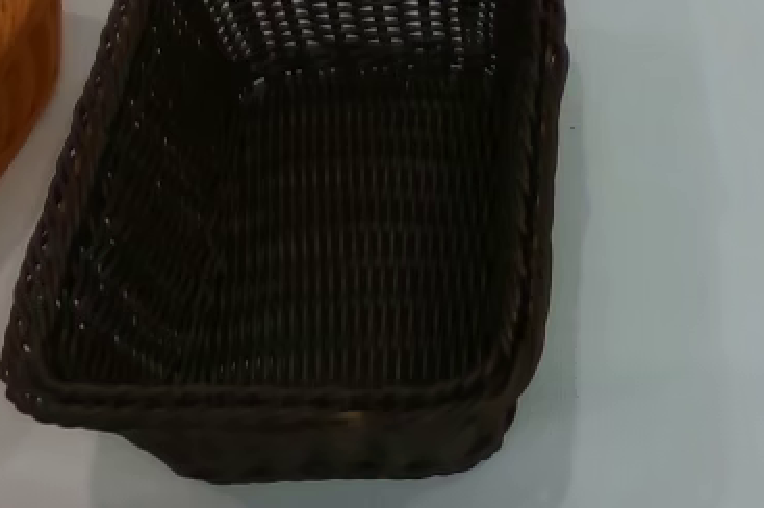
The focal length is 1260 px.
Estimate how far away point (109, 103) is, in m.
0.500
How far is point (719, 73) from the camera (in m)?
0.594
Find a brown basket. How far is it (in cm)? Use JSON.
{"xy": [286, 275], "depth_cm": 54.8}
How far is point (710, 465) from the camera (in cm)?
47.2
